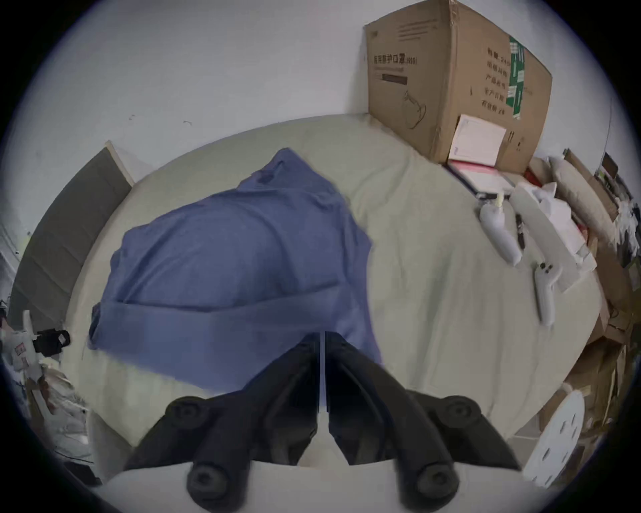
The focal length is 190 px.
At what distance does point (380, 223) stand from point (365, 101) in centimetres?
85.5

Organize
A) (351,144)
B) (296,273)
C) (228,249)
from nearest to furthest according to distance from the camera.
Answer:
(296,273), (228,249), (351,144)

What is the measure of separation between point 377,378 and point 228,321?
219 mm

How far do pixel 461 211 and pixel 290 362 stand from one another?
0.40 m

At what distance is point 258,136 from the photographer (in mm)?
652

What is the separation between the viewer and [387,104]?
22.20 inches

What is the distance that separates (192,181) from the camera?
0.50 meters

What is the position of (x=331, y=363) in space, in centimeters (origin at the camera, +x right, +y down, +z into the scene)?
(0.5, 5.1, 8.1)

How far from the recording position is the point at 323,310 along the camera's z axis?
0.22m

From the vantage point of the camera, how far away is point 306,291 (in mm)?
239

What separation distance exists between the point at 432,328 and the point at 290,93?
1.01 meters

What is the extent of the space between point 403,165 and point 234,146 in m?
0.64

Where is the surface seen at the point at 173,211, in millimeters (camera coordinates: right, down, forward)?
(-392, -121, 396)

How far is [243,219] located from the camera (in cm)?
32.5

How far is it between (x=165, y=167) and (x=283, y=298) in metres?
1.09

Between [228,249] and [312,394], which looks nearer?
[312,394]

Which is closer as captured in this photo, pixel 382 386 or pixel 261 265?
pixel 382 386

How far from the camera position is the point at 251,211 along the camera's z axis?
33.1 cm

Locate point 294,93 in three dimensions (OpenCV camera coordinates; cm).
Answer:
(-12.2, -76.8, 67.1)

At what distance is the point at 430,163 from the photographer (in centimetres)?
41.7

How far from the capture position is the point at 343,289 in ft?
0.76

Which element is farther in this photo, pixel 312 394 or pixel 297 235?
pixel 297 235

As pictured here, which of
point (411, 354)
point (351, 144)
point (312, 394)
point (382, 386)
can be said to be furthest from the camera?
point (351, 144)
